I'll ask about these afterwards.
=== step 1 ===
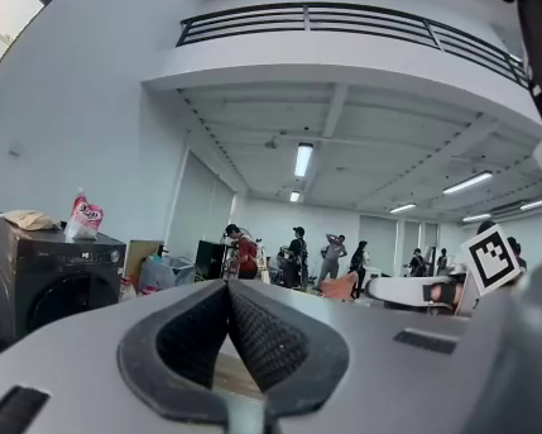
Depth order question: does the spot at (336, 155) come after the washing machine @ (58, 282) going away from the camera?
Yes.
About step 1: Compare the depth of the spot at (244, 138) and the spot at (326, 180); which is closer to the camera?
The spot at (244, 138).
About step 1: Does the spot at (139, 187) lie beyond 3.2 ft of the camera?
Yes.
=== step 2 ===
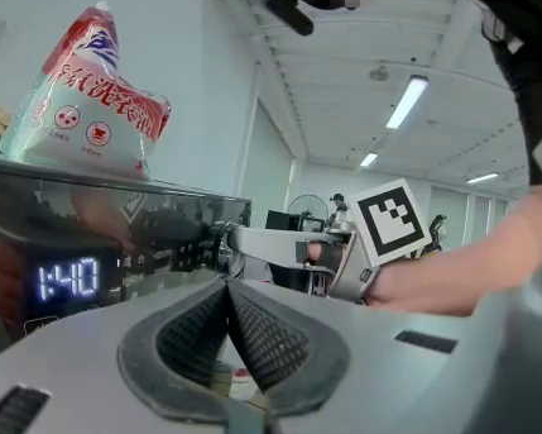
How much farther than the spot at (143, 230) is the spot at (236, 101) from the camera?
4.7 ft.
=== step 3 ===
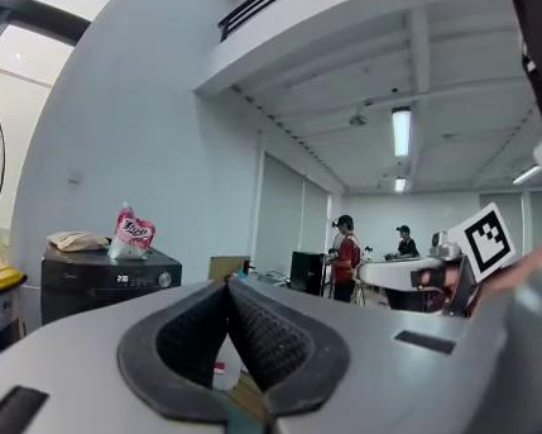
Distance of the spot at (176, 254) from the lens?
5.1 ft.
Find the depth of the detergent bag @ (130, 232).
2.3 ft.
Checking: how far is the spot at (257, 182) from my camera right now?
8.0 ft.
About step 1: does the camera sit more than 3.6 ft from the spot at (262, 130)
Yes.
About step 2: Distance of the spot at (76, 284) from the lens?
0.2 ft.
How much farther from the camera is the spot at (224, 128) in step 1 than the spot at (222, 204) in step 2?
8.3 ft.
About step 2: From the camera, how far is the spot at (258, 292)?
0.3 ft.
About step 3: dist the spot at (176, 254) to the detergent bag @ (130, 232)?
3.0 ft.
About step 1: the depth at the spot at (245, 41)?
4.2 ft.
